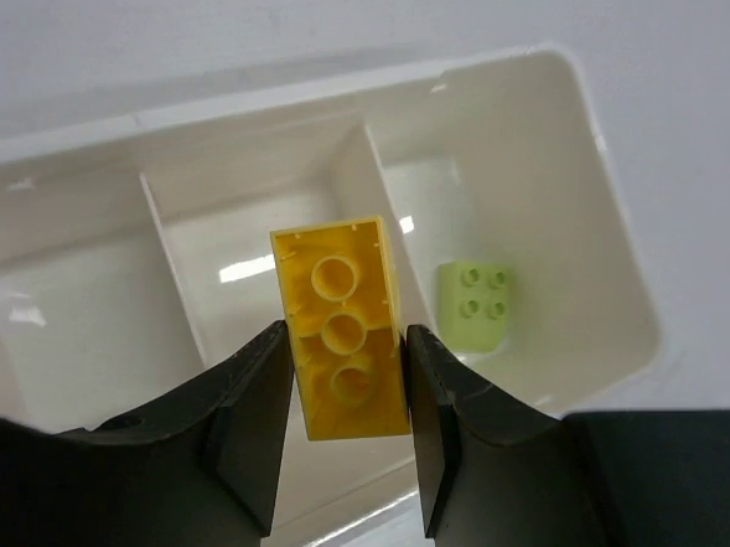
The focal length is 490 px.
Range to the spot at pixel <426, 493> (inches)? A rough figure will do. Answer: 4
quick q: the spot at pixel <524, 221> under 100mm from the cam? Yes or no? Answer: No.
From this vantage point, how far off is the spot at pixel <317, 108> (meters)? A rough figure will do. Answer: 0.17
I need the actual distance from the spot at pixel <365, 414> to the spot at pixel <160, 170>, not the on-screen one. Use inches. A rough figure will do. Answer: 4
